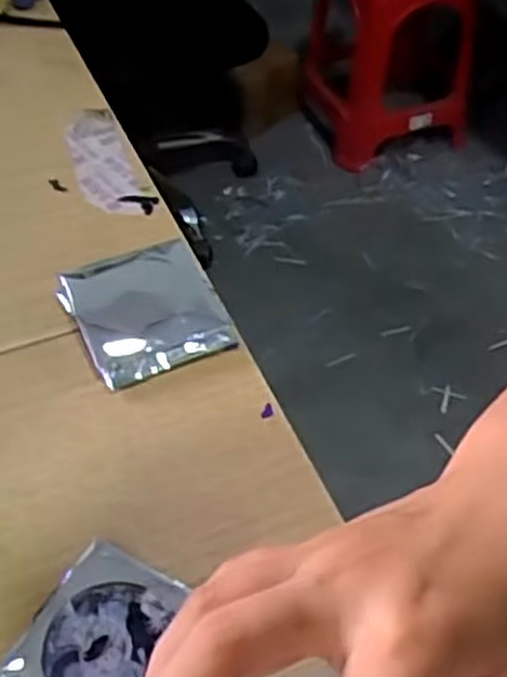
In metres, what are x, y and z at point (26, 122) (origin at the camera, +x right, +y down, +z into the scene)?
(-0.217, -0.206, 0.788)

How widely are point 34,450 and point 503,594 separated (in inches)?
15.19

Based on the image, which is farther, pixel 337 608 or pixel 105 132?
pixel 105 132

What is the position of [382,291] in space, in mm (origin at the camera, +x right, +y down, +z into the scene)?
(267, -97, 1688)

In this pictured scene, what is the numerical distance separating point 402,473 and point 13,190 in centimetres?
88.0

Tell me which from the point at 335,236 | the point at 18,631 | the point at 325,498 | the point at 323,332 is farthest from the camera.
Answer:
the point at 335,236

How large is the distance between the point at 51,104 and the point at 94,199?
165 mm

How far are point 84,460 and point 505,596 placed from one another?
36.3 centimetres

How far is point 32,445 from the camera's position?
0.540 m

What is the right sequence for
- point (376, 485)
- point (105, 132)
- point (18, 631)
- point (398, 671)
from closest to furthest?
point (398, 671) < point (18, 631) < point (105, 132) < point (376, 485)

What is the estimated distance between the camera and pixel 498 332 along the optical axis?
1544 millimetres

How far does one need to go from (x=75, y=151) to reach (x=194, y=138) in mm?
1133

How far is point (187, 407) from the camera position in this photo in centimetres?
55.6

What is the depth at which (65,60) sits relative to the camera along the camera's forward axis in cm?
86.8

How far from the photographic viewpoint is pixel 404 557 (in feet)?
0.734

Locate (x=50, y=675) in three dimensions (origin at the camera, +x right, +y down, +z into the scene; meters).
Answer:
(-0.108, 0.180, 0.433)

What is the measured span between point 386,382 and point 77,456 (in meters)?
1.062

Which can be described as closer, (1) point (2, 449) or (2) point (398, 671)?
(2) point (398, 671)

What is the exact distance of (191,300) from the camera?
61.5 cm

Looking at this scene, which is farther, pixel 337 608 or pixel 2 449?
pixel 2 449

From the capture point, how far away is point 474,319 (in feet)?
5.416

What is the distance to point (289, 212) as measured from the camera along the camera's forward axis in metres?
1.842

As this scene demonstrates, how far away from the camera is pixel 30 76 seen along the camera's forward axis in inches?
33.72
